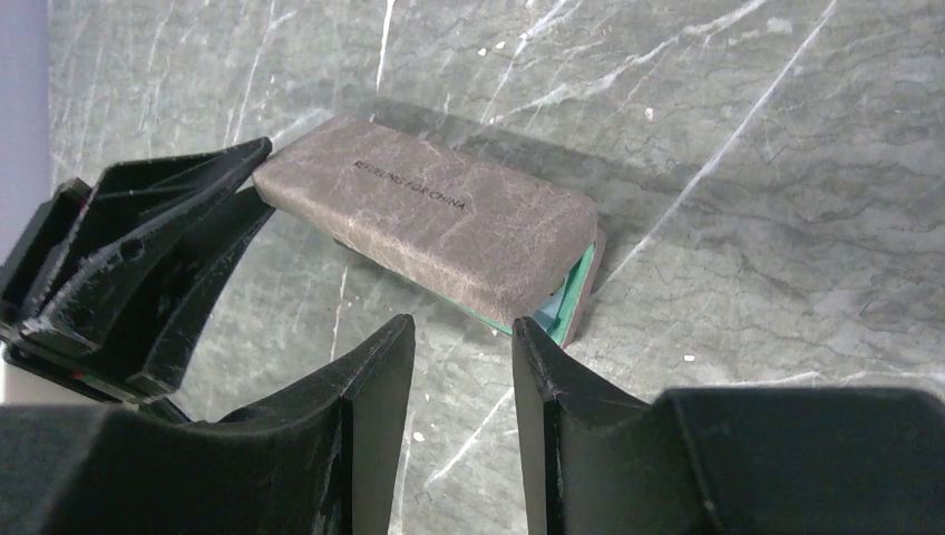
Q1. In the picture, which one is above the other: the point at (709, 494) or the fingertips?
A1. The fingertips appear above the point at (709, 494) in the picture.

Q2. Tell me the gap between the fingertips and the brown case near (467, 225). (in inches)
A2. The gap is 2.1 inches.

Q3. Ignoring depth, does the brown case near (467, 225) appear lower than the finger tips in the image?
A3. No.

